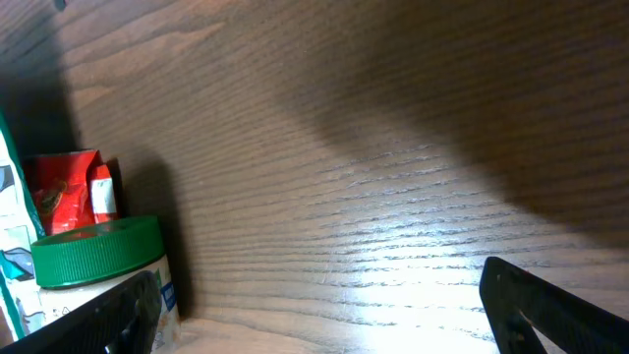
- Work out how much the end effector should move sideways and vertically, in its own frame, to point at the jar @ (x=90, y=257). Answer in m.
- left: 0.117 meters; down: 0.037 meters
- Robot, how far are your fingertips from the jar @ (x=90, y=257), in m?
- roughly 0.137 meters
